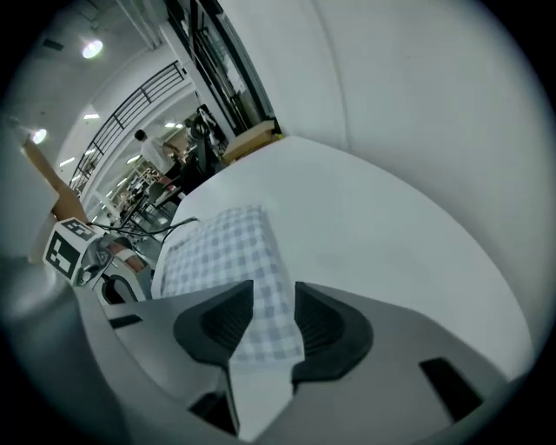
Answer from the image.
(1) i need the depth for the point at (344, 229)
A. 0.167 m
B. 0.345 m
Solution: A.
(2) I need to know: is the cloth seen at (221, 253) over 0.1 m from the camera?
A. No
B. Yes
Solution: B.
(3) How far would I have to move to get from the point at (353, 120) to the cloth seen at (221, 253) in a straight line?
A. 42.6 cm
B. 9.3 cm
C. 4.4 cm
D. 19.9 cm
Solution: A.
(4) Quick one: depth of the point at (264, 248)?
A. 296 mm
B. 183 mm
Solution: B.
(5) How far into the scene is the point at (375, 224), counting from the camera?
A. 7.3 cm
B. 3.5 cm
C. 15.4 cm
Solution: C.
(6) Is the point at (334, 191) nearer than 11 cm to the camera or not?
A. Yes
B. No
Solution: B.
